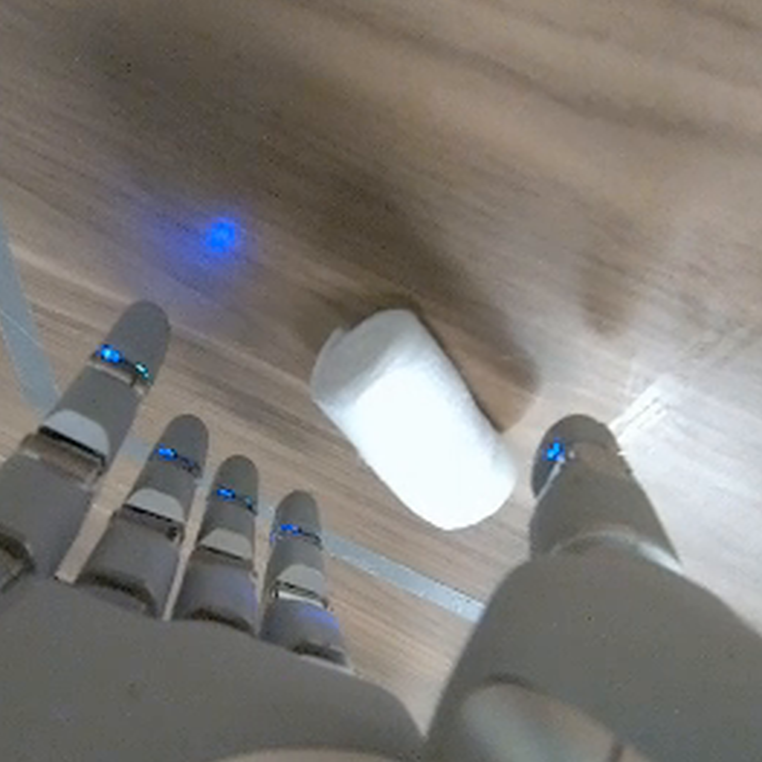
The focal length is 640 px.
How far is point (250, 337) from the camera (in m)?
0.203
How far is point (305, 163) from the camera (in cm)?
14.9
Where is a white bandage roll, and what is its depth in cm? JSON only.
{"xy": [415, 421], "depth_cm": 16.2}
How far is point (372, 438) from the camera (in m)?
0.166
